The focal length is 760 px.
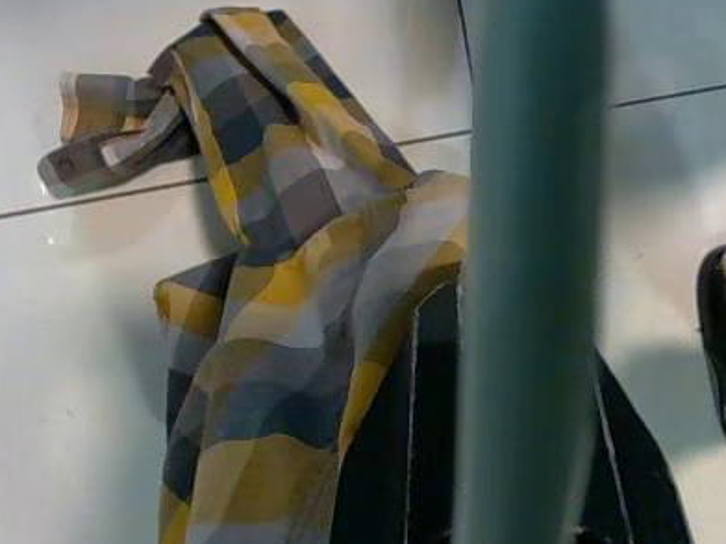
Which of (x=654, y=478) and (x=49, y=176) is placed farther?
(x=49, y=176)

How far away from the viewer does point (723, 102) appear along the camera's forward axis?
645 millimetres

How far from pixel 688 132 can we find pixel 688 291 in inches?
5.76

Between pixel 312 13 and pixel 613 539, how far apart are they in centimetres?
64.9

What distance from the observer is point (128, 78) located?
66.5 cm

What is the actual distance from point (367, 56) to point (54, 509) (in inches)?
19.58

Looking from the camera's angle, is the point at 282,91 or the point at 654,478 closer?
the point at 654,478

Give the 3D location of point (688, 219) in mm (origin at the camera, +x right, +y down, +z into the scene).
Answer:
(298, -48, 659)

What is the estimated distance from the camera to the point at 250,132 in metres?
0.53

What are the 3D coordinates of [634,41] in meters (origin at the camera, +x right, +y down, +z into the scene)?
(0.245, -0.208, 0.642)

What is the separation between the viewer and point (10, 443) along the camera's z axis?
2.363 ft

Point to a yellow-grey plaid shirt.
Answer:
(282, 346)

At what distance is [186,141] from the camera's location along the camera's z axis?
2.178ft

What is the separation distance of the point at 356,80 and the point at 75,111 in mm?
245

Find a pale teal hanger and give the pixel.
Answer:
(532, 252)

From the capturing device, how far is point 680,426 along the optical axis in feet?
2.23

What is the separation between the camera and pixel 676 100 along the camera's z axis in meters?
0.65

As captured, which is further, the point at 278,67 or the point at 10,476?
the point at 10,476

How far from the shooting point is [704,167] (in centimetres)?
65.3
